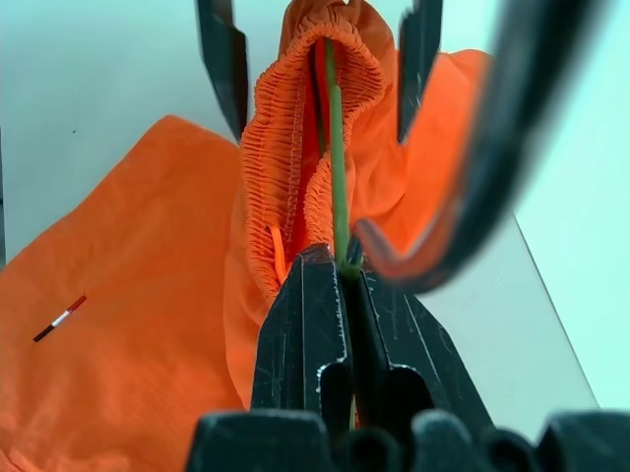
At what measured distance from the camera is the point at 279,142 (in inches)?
5.13

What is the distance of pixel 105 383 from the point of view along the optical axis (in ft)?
0.726

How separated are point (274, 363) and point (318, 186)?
70 millimetres

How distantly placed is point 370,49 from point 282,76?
3.2 cm

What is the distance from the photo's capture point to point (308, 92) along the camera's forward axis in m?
0.132

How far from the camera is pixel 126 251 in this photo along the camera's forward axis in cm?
25.0

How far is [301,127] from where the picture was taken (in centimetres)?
12.9

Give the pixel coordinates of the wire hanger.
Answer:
(337, 147)

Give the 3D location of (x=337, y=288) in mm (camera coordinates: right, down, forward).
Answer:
(5, 10, 72)

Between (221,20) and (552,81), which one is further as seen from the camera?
(221,20)

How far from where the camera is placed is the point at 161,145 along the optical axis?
0.270 metres

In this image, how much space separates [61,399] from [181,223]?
0.398ft

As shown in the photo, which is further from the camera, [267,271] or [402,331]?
[267,271]

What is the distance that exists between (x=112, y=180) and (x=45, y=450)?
16.3 cm

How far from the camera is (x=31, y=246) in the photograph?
241mm

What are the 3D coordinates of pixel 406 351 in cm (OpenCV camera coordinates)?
(1.5, 1.8, 6.1)

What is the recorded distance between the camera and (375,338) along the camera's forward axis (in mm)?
63

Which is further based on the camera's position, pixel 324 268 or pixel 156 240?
pixel 156 240
